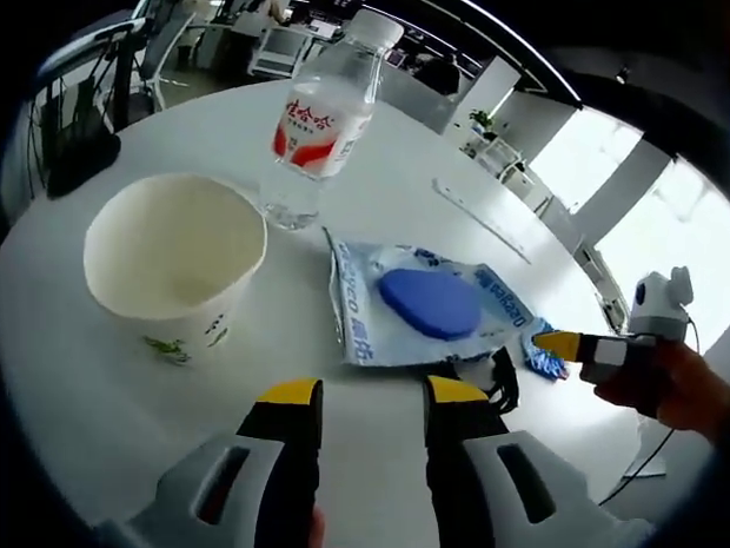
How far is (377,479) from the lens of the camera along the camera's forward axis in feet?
0.368

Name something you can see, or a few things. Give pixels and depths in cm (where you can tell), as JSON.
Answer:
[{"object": "clear water bottle", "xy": [323, 118]}, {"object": "paper cup", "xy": [176, 264], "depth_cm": 10.5}, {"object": "white table", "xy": [449, 262], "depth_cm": 26.3}, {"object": "blue lid", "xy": [427, 304], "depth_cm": 20.1}]

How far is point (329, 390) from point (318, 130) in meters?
0.155

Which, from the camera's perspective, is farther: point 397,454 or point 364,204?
point 364,204

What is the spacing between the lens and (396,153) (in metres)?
0.428

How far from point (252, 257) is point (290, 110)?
0.102m

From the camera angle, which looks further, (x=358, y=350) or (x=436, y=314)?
(x=436, y=314)

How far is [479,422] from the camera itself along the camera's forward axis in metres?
0.064

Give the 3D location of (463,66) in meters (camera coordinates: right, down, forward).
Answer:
(2.085, -4.508, 3.670)

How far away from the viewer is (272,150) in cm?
14.8

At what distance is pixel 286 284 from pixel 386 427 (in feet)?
0.384

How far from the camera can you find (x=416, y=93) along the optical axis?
0.810 meters

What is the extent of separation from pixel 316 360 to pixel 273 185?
0.410ft

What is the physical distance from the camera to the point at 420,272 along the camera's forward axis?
22.4cm

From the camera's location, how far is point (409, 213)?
308 mm

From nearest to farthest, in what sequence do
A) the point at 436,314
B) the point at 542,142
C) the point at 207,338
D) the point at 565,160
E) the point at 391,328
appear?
the point at 207,338 < the point at 391,328 < the point at 436,314 < the point at 565,160 < the point at 542,142

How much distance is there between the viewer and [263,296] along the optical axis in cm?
15.3

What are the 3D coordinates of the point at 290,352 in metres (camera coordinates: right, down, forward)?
(-0.045, 0.048, 0.141)
